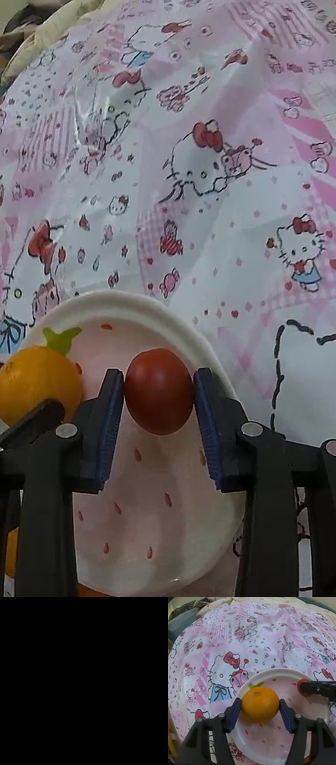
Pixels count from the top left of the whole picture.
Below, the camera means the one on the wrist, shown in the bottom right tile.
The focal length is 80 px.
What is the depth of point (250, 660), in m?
0.18
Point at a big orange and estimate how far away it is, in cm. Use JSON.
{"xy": [259, 708], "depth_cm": 9.5}
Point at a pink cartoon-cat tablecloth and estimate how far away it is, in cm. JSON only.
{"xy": [259, 642], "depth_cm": 20.4}
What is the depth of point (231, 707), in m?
0.09
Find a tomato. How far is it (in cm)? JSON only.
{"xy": [304, 695], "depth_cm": 12.8}
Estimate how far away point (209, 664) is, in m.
0.18
